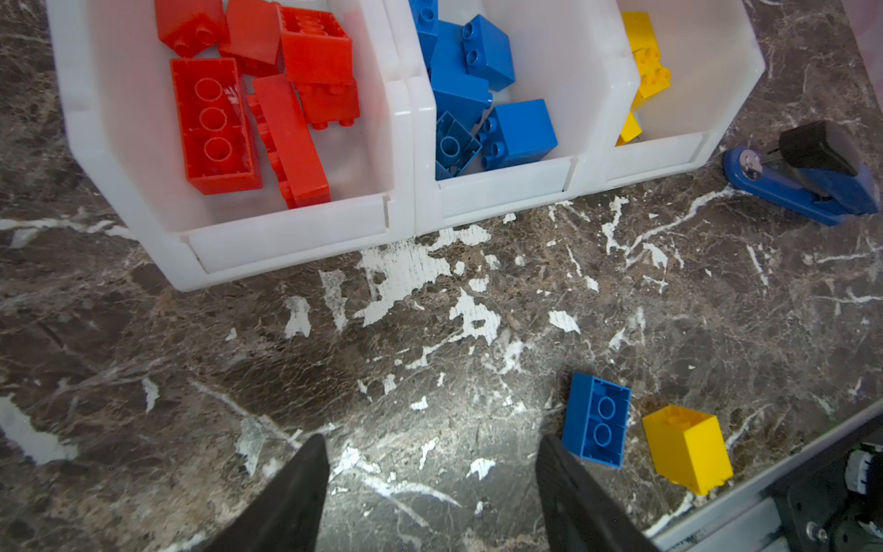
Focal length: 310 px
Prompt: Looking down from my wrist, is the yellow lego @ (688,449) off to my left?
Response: No

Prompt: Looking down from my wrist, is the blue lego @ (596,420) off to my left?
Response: No

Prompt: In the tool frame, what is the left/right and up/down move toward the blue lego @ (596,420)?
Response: Right by 0.114 metres, then down by 0.088 metres

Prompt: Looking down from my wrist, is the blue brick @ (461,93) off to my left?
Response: No

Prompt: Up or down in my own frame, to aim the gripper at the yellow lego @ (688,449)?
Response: Down

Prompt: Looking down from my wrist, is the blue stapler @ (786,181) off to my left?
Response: No

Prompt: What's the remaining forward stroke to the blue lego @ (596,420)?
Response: ~0.083 metres

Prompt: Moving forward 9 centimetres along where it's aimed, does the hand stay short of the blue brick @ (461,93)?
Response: Yes

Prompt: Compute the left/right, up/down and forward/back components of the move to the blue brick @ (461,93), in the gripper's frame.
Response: Right by 0.022 metres, then up by 0.096 metres, then forward by 0.159 metres

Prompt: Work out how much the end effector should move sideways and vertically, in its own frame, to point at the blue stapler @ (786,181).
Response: Right by 0.346 metres, then up by 0.030 metres

